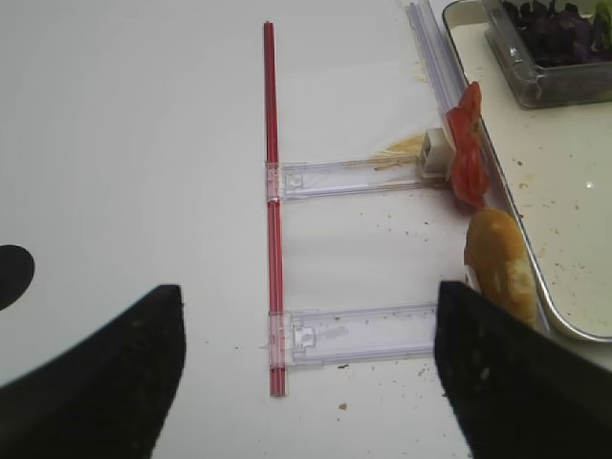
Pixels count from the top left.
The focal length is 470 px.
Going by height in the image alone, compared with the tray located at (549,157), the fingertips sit lower.
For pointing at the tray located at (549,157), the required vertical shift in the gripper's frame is down.
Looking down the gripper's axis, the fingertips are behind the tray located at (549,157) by 28.9 centimetres.
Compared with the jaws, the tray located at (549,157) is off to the right.
